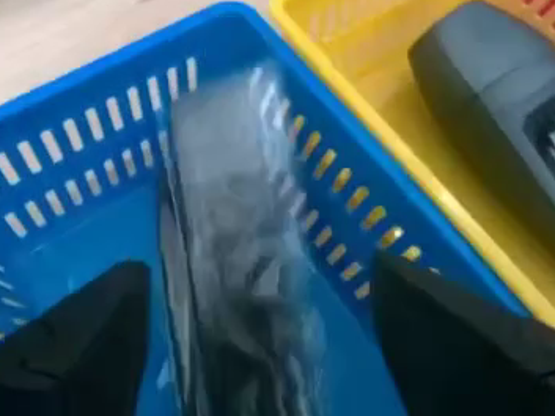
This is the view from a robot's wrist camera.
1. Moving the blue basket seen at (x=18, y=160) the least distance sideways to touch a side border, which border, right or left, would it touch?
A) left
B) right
A
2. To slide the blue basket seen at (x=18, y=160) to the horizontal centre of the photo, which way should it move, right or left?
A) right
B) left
A
